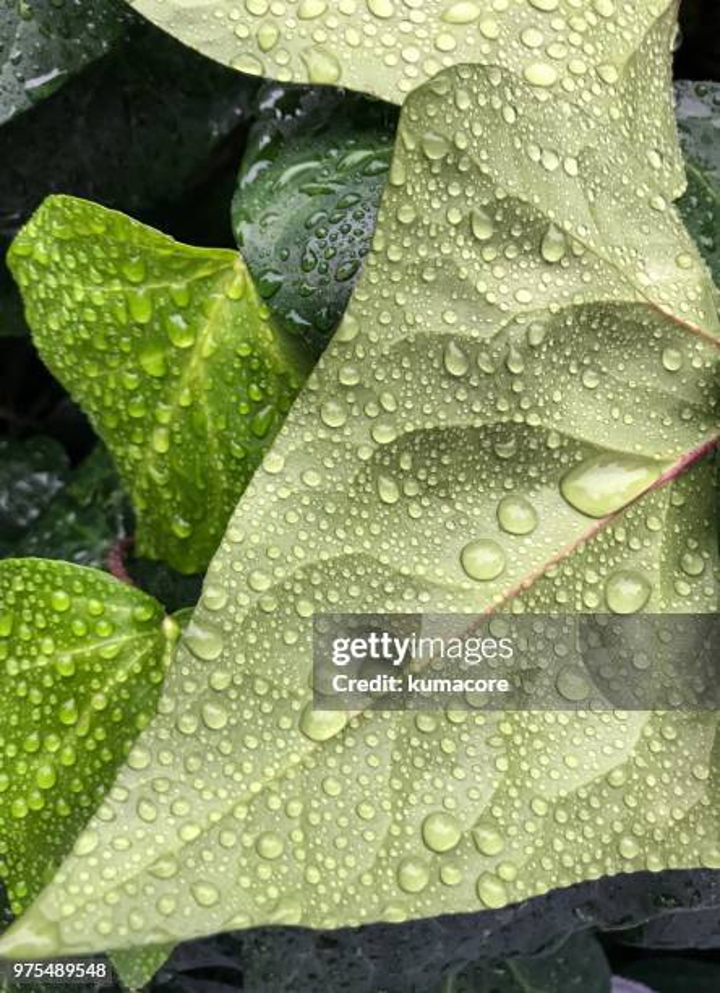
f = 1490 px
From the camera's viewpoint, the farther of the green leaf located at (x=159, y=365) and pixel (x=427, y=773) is the green leaf located at (x=159, y=365).
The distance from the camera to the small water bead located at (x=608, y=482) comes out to 5 in.
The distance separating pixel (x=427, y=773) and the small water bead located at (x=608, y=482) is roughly 1 in.
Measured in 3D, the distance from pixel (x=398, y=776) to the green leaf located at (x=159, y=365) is 2 in.
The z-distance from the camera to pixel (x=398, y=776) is 4 in.
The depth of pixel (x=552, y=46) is 5 in.
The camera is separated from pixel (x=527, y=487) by 5 in.
